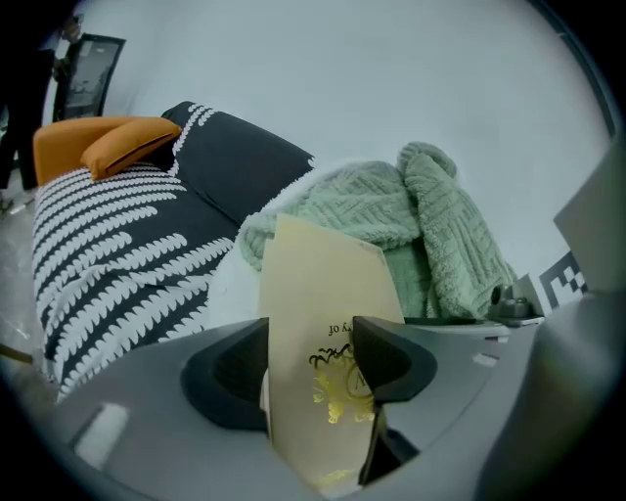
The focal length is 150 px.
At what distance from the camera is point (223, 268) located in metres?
0.241

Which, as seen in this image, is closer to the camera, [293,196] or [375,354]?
[375,354]

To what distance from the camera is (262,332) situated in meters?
0.071

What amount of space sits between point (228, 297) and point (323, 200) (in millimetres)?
225

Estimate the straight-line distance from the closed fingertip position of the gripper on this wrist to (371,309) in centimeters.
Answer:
4.1

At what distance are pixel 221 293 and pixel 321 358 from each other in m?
0.196

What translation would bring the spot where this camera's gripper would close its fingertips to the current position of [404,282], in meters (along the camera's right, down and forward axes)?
(0.123, -0.003, 0.075)

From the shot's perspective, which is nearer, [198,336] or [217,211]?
[198,336]

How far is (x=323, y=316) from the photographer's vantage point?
3.79 inches

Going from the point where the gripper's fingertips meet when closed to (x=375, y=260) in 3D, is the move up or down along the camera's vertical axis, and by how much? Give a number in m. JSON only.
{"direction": "up", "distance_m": 0.040}

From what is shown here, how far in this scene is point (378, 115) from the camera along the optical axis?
30.7 centimetres

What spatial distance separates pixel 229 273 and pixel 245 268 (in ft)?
0.116

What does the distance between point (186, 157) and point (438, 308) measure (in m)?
0.782

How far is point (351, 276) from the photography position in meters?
0.118

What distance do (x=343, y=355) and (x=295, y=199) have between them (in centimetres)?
26.8

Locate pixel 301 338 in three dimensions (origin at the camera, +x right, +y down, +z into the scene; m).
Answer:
(-0.006, 0.057, 0.084)

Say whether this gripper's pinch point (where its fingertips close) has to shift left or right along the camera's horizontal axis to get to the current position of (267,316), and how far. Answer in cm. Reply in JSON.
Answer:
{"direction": "left", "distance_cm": 3.5}

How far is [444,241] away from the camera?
5.84 inches

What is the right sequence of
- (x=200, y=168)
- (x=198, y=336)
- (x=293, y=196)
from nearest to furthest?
(x=198, y=336)
(x=293, y=196)
(x=200, y=168)

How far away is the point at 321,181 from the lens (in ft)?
0.957

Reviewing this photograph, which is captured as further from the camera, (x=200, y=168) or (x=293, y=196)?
(x=200, y=168)

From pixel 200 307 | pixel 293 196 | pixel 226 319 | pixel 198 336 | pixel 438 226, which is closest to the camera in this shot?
pixel 198 336

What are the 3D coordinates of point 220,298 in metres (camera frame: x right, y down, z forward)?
(-0.141, 0.081, 0.202)

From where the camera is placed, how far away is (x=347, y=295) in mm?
110

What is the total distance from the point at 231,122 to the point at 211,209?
11.98 inches

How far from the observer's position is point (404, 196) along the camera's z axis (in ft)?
0.676

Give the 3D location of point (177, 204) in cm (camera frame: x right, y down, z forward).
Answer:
(-38.7, -12.4, 33.4)
